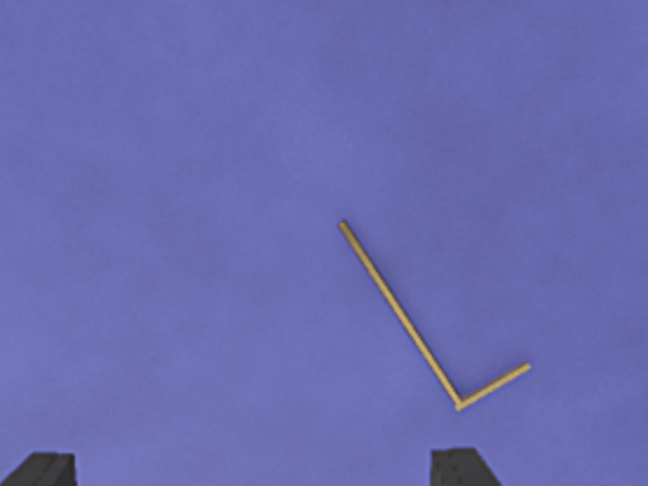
Quick sanity check: the hex key at <416, 334> more than 500 mm out from the camera? Yes or no? -> no
Quick one: depth of pixel <564, 57>? No need to be exact. Answer in a sentence. -> From the lens, pixel <564, 57> is about 216 mm away.
So how far is pixel <501, 27> from the hex key at <416, 334>? No need to be exact. Answer in a sentence. -> Pixel <501, 27> and the hex key at <416, 334> are 88 mm apart.
